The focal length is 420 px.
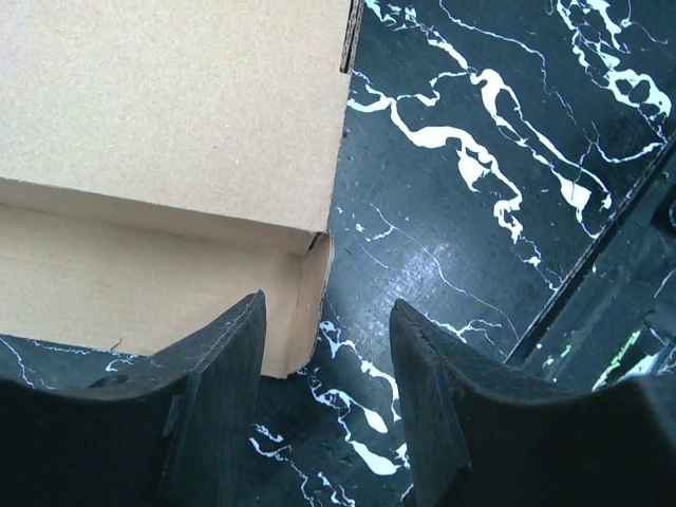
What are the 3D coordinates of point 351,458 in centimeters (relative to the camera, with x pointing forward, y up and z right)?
(20.1, -9.9, 1.0)

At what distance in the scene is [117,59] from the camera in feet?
0.467

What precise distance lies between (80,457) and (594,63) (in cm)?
29.5

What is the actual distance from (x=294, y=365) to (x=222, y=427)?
0.297ft

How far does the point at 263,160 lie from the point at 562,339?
18.6 centimetres

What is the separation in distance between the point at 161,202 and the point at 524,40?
0.218 m

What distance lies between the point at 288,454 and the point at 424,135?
17.5 centimetres

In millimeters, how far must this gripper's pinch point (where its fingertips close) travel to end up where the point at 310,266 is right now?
40

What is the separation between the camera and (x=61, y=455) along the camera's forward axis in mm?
43

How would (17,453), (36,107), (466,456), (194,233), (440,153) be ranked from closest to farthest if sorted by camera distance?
(17,453), (466,456), (36,107), (194,233), (440,153)

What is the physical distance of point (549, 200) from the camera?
226 millimetres

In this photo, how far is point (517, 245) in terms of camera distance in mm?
221

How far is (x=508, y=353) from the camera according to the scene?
0.215 meters

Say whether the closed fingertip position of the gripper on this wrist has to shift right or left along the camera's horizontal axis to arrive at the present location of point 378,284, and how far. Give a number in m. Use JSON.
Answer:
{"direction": "right", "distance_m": 0.026}

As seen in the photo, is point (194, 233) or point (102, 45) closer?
point (102, 45)

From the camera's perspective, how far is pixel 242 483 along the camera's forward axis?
19.4cm

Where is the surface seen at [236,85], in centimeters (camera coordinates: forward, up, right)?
(14.6, 6.1, -3.3)

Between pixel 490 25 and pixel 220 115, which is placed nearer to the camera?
pixel 220 115

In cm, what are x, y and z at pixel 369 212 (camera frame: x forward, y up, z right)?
(21.3, 2.2, 2.0)

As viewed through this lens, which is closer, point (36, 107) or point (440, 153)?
point (36, 107)

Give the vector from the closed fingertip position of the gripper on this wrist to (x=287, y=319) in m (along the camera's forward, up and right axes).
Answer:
(0.048, -0.011, -0.018)

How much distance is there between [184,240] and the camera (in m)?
0.198

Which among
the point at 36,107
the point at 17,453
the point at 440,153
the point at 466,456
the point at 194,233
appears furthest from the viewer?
the point at 440,153

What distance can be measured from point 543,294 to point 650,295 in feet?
0.221

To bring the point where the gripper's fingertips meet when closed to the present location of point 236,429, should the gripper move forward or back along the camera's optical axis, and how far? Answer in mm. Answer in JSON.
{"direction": "back", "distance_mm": 44}

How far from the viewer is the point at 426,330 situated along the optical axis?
0.109 meters

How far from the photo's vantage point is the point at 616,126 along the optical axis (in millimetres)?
235
